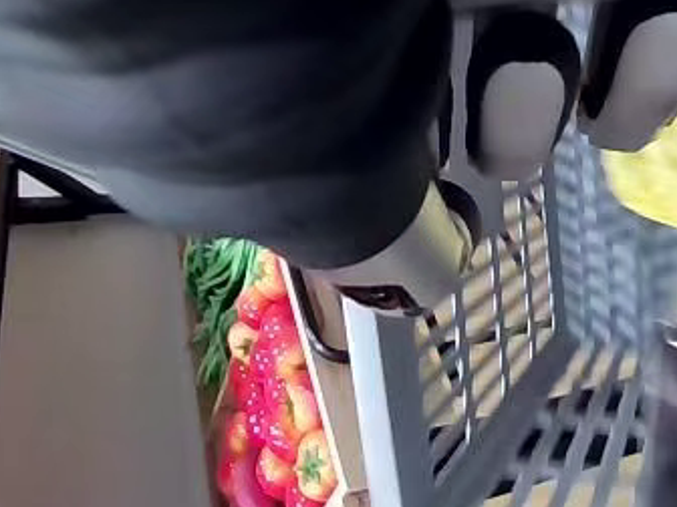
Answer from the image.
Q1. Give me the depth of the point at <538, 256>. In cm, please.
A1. 35 centimetres

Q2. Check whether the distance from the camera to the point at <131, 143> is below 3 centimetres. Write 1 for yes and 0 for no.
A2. 0

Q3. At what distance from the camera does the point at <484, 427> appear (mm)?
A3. 309 millimetres

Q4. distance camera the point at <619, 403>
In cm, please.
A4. 33 centimetres

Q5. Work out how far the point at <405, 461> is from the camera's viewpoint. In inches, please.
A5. 11 inches

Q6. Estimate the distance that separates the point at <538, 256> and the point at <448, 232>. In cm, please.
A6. 27 centimetres

